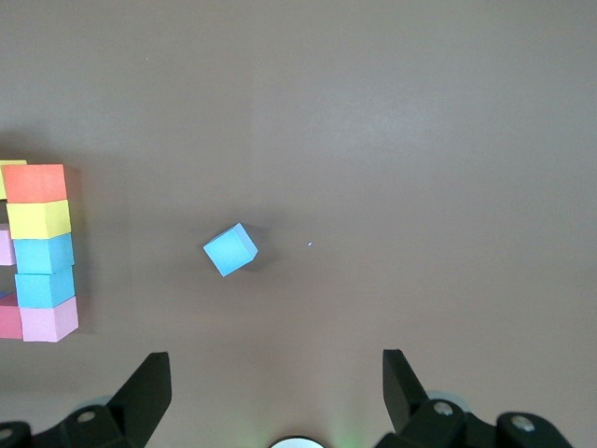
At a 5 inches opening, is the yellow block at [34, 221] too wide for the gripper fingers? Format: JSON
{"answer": false}
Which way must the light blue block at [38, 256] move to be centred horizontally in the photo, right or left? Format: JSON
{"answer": "right"}
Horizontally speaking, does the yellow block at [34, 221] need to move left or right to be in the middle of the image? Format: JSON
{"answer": "right"}
